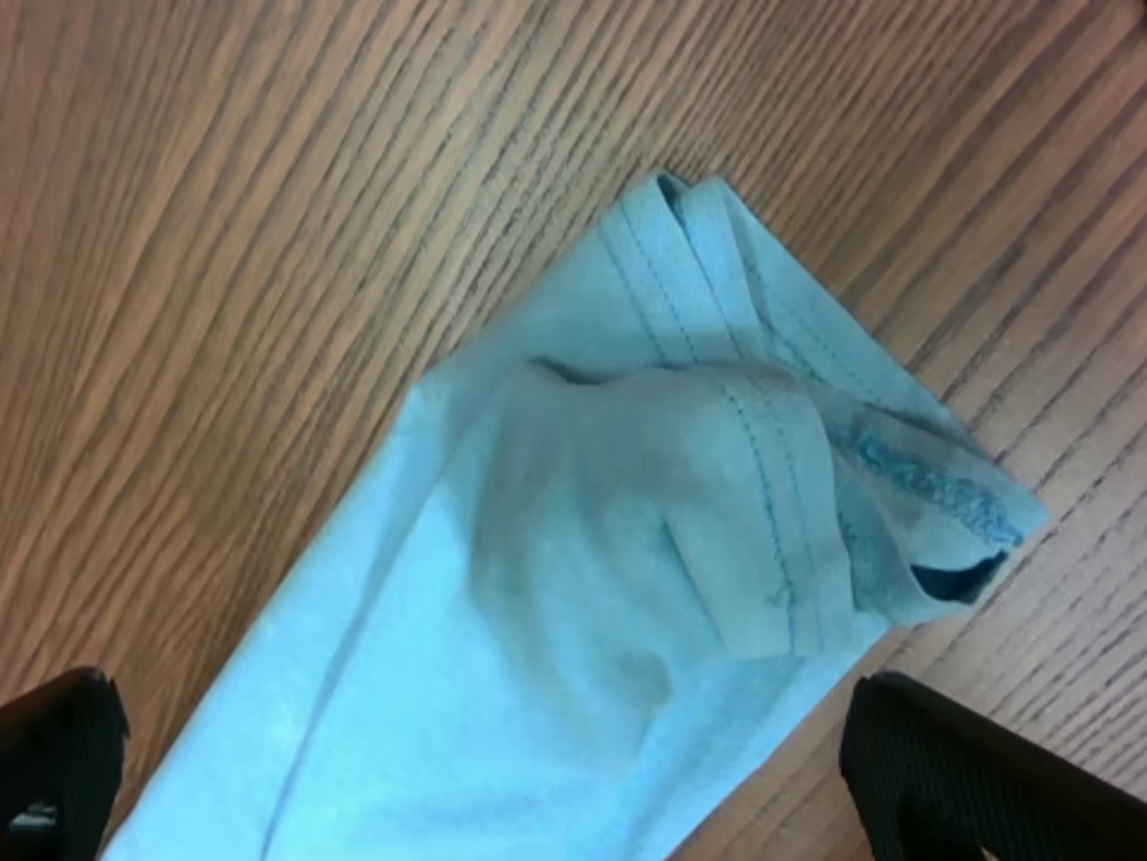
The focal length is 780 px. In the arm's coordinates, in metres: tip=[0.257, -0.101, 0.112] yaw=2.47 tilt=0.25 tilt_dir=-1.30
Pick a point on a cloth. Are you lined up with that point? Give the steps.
Cloth: at (672, 493)
Where the gripper would land: (557, 491)
Error right in the picture ~ 0.025 m
Error up in the picture ~ 0.003 m
Picture right, in the arm's axes = (cos(yaw), sin(yaw)) = (cos(2.47), sin(2.47)) = (-0.783, 0.622)
Picture up, in the arm's axes = (-sin(yaw), cos(yaw)) = (-0.622, -0.783)
Move = error right * picture right + error up * picture up = 0.025 * (-0.783, 0.622) + 0.003 * (-0.622, -0.783) = (-0.021, 0.013) m
New position = tip + move = (0.257, -0.101) + (-0.021, 0.013) = (0.236, -0.088) m
Distance to move = sqrt((-0.021)**2 + 0.013**2) = 0.025 m
Lined up (within 0.02 m)? 0.025 >= 0.02, so no
